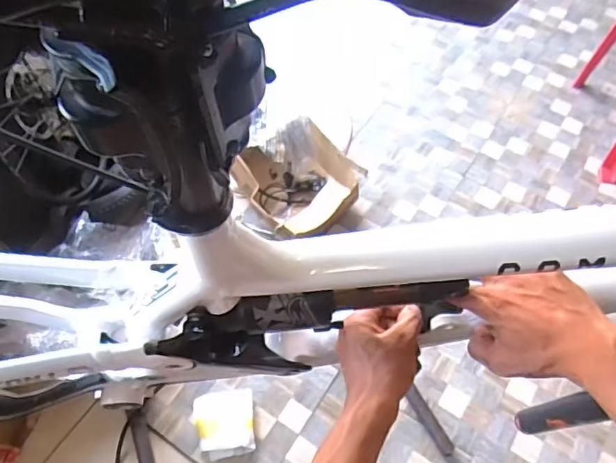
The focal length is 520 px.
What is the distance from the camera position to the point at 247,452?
1.304 m

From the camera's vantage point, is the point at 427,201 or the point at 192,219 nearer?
the point at 192,219

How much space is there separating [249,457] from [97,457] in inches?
14.77

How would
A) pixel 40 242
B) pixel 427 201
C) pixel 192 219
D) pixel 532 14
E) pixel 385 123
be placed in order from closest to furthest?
pixel 192 219 < pixel 40 242 < pixel 427 201 < pixel 385 123 < pixel 532 14

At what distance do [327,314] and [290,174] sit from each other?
1.244 meters

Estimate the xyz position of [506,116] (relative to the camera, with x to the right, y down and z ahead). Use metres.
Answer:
(0.719, -0.415, 1.883)

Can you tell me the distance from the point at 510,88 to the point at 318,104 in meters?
0.740

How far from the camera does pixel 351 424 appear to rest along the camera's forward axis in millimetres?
431

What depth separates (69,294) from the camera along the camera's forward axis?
141.2 cm

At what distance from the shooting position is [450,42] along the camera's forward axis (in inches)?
87.57

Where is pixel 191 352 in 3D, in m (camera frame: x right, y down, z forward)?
(-0.107, 0.111, 0.478)

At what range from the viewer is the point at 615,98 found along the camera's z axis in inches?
76.55

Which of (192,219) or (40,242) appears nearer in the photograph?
(192,219)

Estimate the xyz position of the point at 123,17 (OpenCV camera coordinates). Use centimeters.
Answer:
(-5.5, -6.4, 15.6)

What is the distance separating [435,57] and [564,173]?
65.2 cm

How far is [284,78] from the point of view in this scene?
178.2cm

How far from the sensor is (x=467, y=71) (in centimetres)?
202.5

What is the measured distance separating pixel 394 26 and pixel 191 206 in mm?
2076

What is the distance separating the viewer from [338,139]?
1.822m

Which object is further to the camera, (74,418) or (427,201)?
(427,201)

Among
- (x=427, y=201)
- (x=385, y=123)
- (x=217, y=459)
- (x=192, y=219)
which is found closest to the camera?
(x=192, y=219)

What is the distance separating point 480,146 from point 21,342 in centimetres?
153.6

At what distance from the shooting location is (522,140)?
5.989 ft
